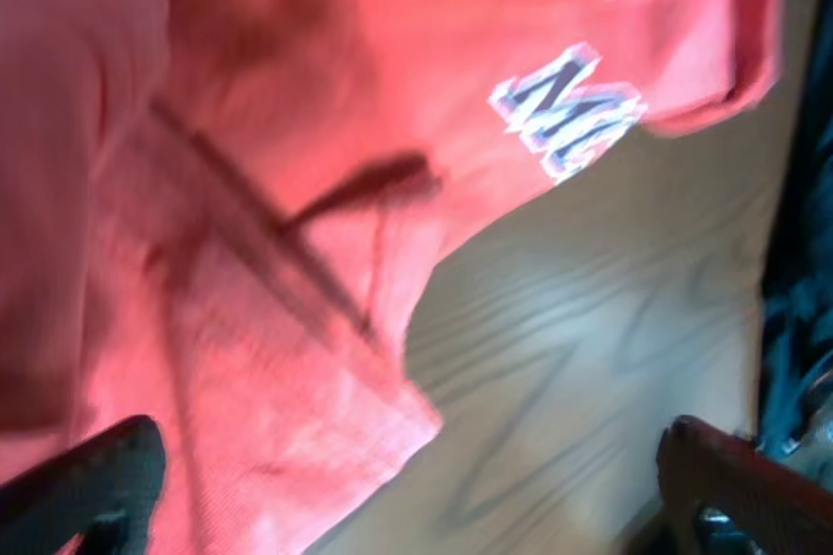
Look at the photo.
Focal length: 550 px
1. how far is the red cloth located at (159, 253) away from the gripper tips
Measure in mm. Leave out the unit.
83
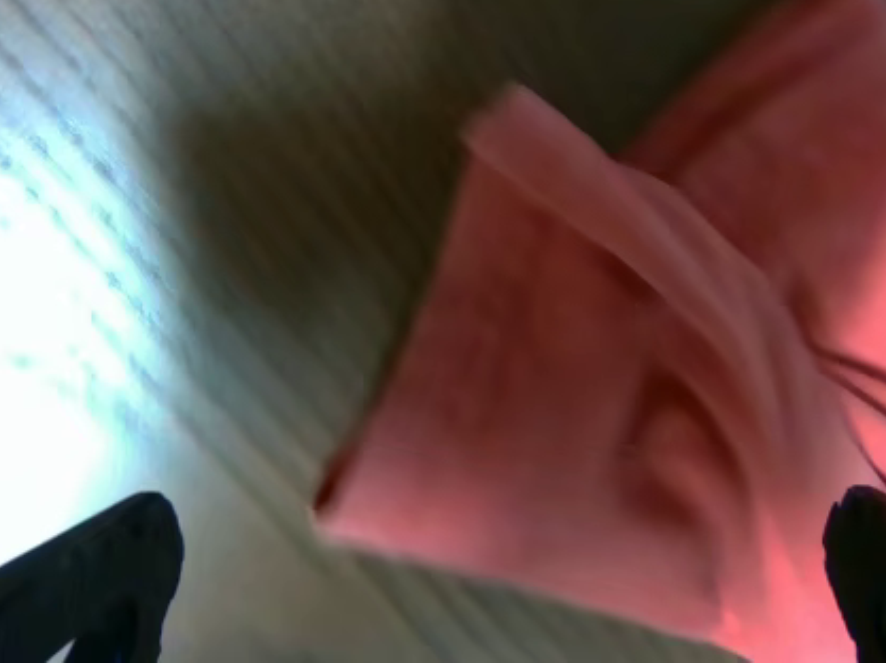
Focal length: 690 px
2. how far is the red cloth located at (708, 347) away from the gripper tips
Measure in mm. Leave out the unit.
85
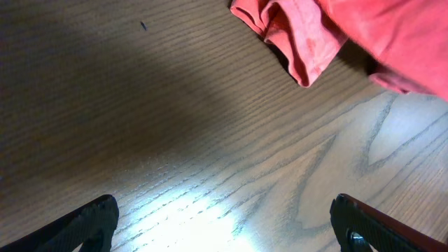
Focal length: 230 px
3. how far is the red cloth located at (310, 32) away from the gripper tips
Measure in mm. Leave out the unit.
143
